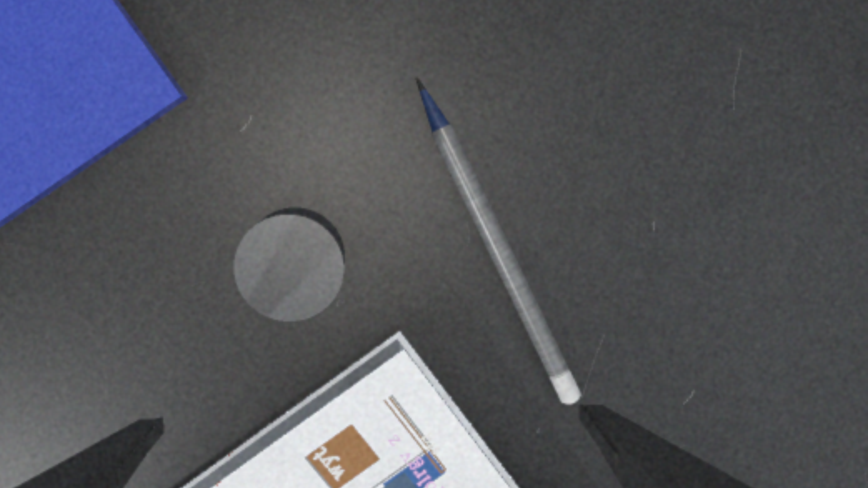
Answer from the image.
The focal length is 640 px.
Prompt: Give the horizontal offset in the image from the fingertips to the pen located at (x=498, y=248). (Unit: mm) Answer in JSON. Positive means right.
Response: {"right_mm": 39}

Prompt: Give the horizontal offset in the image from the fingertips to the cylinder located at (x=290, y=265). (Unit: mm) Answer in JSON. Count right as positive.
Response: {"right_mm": -24}

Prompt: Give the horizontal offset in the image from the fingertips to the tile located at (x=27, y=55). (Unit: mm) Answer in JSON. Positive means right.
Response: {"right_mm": -98}

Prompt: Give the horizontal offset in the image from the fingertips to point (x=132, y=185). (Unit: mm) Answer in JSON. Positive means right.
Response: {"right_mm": -75}

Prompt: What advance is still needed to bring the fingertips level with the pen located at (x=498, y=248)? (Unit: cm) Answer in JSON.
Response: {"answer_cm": 4.5}

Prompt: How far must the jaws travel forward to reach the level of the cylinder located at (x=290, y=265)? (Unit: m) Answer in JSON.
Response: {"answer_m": 0.028}

